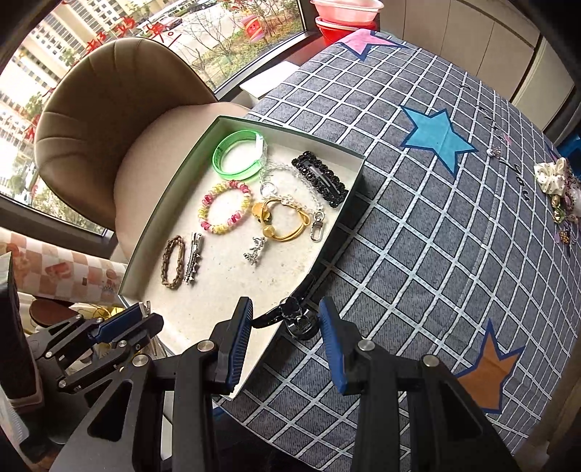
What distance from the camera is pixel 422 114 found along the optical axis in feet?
0.803

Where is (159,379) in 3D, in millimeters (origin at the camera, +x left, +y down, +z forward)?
(47, 49, 63)

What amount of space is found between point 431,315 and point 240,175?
27.3 centimetres

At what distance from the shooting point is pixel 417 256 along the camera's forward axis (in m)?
0.212

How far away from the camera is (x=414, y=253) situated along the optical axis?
8.40 inches

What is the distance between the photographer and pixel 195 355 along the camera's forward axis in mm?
71

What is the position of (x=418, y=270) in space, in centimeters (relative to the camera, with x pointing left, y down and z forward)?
(-14.3, 2.4, 20.9)

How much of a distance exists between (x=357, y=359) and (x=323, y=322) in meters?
0.034

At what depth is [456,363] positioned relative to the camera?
17.3 centimetres

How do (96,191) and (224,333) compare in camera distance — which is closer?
(224,333)

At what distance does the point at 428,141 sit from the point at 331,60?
23.8cm

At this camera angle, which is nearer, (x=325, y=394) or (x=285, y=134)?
(x=325, y=394)

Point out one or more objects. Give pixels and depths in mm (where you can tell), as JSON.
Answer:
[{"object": "cream scrunchie", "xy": [552, 176]}, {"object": "black clip", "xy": [296, 318], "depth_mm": 115}, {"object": "shallow box tray", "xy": [349, 189]}, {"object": "tablecloth", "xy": [436, 236], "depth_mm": 211}]

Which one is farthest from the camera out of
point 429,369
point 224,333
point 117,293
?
point 117,293

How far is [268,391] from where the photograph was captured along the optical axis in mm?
213

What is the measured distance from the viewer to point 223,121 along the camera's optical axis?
271 mm

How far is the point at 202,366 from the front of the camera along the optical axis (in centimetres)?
6.7

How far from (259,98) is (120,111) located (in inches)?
23.00
